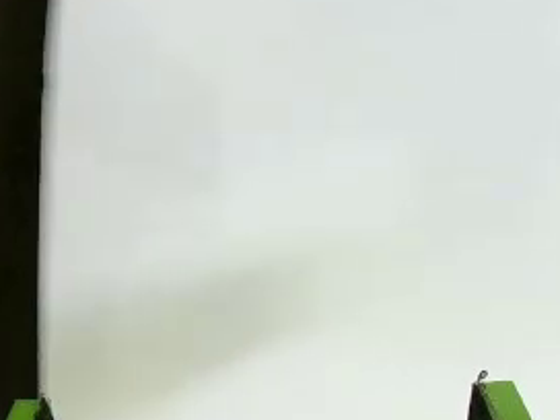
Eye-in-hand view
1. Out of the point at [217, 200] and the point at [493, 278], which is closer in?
the point at [217, 200]
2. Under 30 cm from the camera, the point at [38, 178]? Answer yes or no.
yes
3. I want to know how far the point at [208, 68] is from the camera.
roughly 17.8 cm
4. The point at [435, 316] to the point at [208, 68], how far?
roughly 10.7 cm
